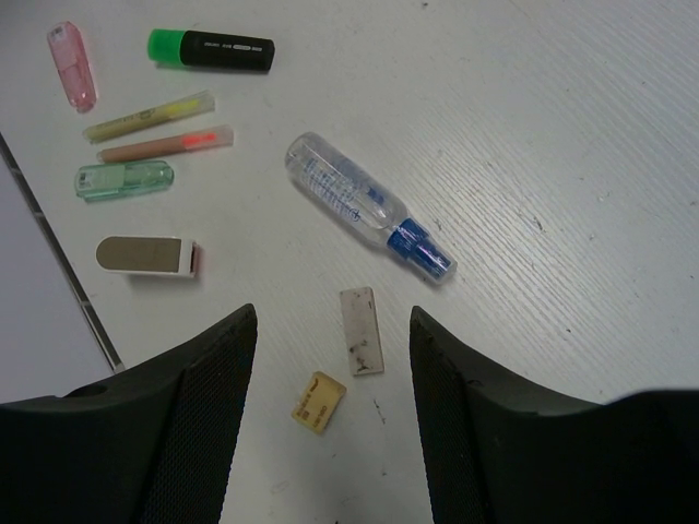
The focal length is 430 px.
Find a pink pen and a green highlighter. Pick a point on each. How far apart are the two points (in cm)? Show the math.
Pink pen: pixel (67, 46), depth ≈ 36.9 cm
Green highlighter: pixel (103, 180), depth ≈ 33.7 cm
Offset in the image plane ≈ 13.4 cm
Depth offset = 36.9 − 33.7 = 3.2 cm
Distance = √(offset in the image plane² + depth offset²) = √(13.4² + 3.2²) = 13.8 cm
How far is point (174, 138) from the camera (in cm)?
33.2
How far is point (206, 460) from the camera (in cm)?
9.8
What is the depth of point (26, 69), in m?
0.39
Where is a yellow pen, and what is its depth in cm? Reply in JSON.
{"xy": [202, 103], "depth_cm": 33.4}
